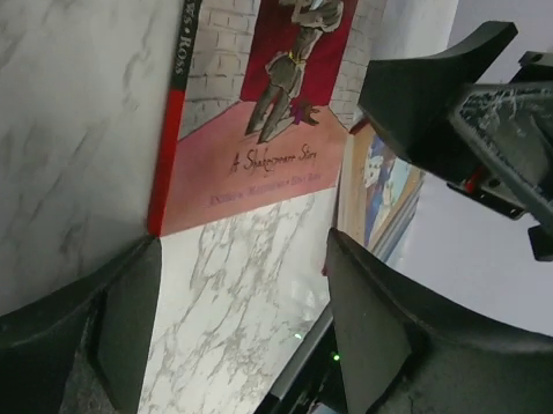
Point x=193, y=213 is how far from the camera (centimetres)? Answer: Roughly 15.5cm
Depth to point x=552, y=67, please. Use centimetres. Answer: Roughly 24.5cm
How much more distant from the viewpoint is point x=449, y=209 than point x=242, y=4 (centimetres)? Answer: Roughly 52.0cm
